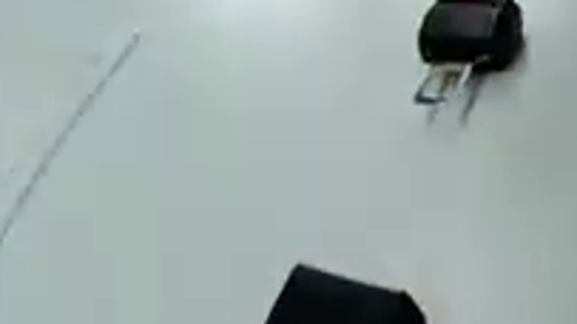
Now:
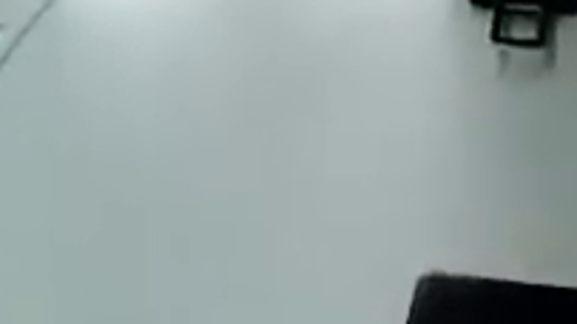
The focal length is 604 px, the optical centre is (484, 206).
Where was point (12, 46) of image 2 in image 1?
[118, 52]
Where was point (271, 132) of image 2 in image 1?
[289, 127]
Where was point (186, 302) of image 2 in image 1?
[214, 237]
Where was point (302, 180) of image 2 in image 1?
[302, 161]
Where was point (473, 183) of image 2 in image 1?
[411, 167]
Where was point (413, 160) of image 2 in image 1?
[376, 150]
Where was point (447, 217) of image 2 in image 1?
[387, 190]
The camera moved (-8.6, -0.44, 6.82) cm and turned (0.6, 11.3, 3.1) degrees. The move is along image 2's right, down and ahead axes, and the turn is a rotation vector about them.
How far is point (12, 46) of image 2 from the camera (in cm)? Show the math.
Same point in image 1: (118, 52)
Lens distortion: too large to triangulate
Depth ≈ 27.7 cm
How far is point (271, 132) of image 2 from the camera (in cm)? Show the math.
Same point in image 1: (289, 127)
Lens distortion: too large to triangulate
Depth ≈ 21.9 cm
